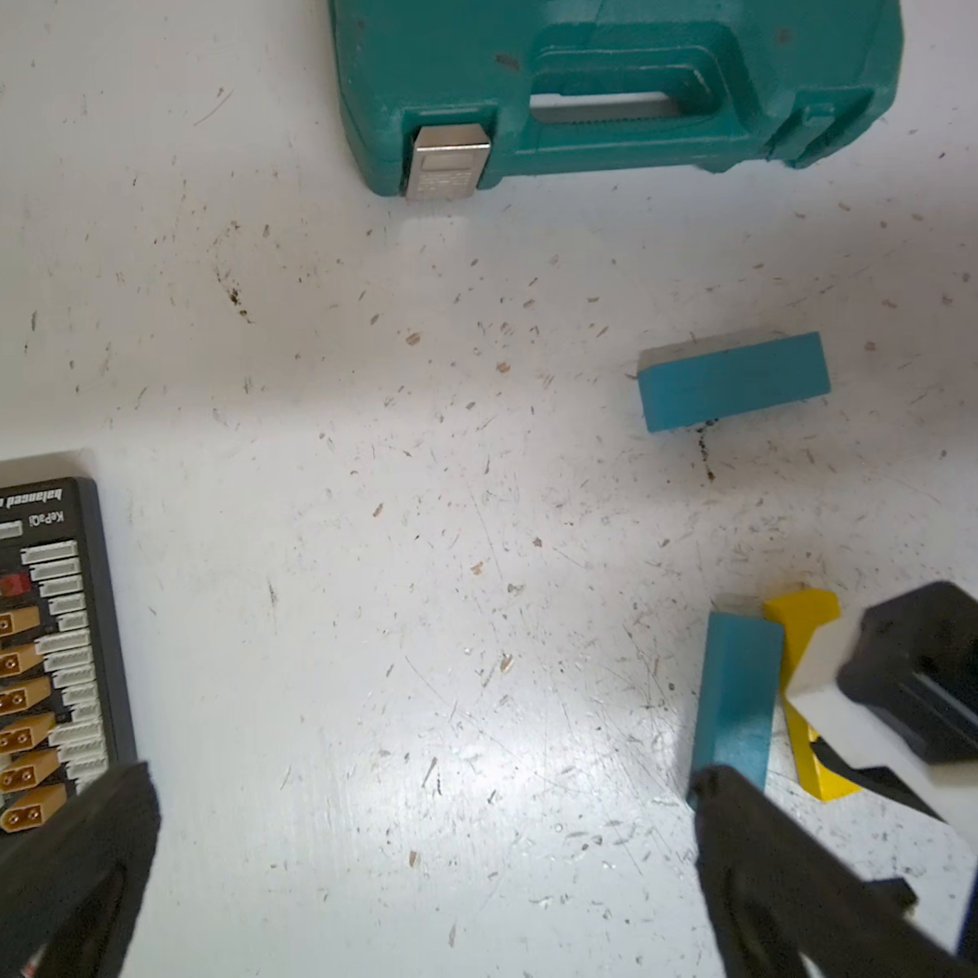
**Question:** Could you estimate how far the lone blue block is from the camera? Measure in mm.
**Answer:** ~269 mm

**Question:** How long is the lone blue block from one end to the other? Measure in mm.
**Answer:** ~93 mm

